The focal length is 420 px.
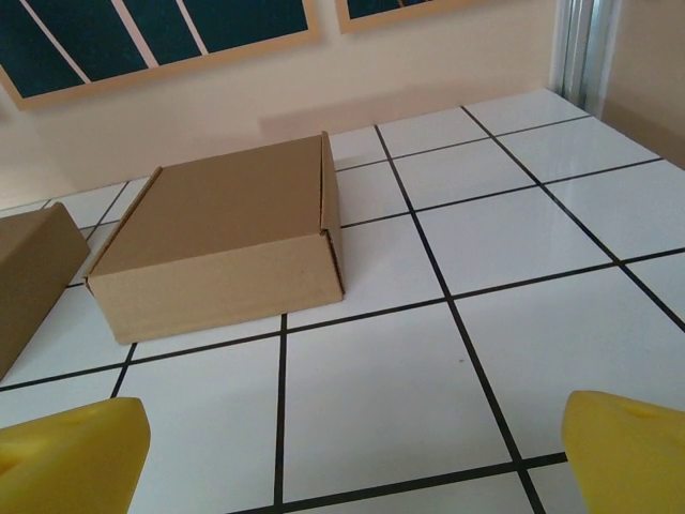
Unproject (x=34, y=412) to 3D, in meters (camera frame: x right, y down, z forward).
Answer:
(-0.176, 0.087, 0.240)

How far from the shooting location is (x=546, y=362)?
0.661 ft

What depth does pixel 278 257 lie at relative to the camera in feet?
0.795

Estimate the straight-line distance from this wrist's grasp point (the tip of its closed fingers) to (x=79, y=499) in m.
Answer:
0.052

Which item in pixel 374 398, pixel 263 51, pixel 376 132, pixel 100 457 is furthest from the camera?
pixel 376 132

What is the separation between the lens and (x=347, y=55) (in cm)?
43.9

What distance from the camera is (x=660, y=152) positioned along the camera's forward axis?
14.20 inches

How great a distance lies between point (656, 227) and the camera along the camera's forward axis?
0.852 ft

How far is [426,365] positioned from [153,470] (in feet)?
0.461

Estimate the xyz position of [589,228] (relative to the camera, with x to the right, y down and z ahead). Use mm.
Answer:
(160, -21, 271)

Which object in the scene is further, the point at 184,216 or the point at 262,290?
the point at 184,216

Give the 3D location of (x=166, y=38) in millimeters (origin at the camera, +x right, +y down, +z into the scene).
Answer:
(-175, -222, 416)

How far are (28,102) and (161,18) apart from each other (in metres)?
0.173

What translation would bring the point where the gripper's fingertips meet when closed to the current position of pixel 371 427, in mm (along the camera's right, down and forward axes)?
(12, 42, 100)

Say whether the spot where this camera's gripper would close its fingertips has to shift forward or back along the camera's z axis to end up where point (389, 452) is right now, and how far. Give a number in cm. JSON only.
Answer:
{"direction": "forward", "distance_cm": 8.9}

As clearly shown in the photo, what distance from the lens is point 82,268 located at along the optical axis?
1.185ft

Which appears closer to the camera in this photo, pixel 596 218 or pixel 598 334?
pixel 598 334

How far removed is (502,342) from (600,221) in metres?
0.125

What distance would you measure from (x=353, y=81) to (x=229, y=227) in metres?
0.273

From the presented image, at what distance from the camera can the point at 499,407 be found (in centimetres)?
18.9

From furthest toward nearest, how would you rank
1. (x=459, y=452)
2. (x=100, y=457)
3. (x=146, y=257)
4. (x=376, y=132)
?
(x=376, y=132) → (x=146, y=257) → (x=459, y=452) → (x=100, y=457)

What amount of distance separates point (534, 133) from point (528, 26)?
0.433ft

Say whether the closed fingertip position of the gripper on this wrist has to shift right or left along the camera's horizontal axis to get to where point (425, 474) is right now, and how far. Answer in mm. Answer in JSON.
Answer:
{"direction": "right", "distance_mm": 32}

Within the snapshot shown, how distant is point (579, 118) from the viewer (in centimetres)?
39.7

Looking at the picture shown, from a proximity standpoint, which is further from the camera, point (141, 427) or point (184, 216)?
point (184, 216)

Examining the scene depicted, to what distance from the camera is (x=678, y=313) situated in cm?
20.8

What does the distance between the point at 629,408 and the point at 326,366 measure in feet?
0.532
